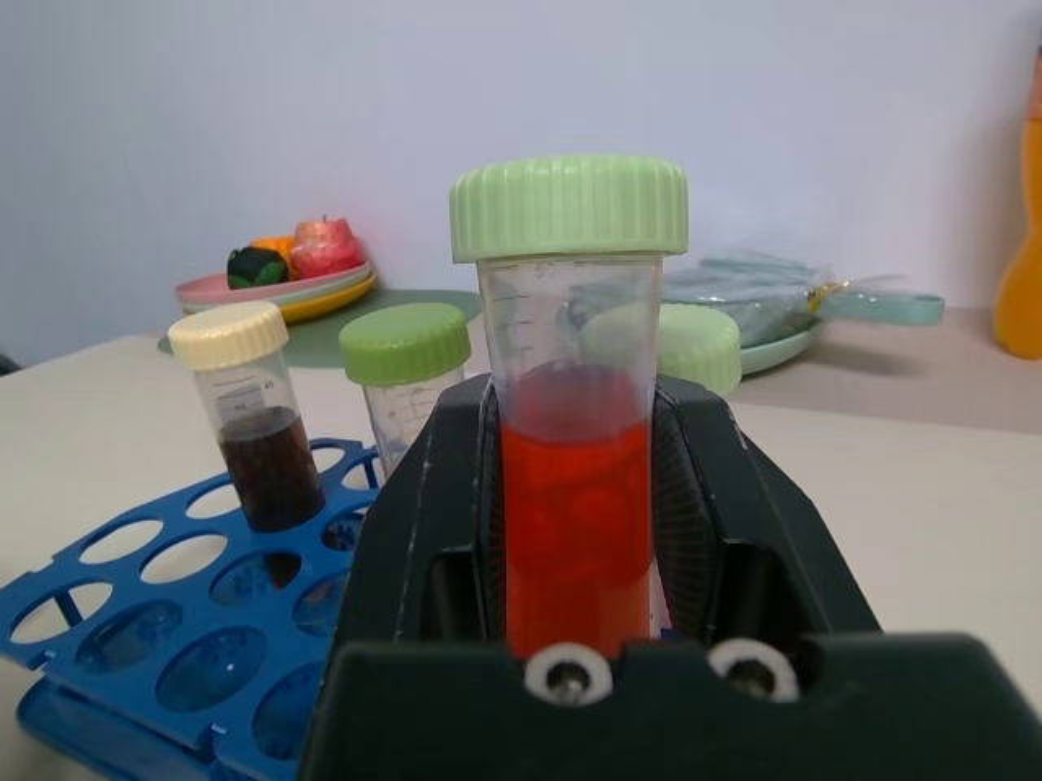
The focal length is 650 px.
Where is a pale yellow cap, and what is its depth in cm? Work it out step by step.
Location: (233, 334)
Opposite edges: (172, 352), (282, 320)
Apparent size = sqrt((282 - 172)**2 + (352 - 320)**2) = 115 px
Real size ~ 3.4 cm
Depth = focal length * real size / apparent size = 650 * 3.4 / 115 = 19.2 cm
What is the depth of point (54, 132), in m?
0.89
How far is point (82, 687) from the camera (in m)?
0.16
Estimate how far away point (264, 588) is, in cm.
19.9
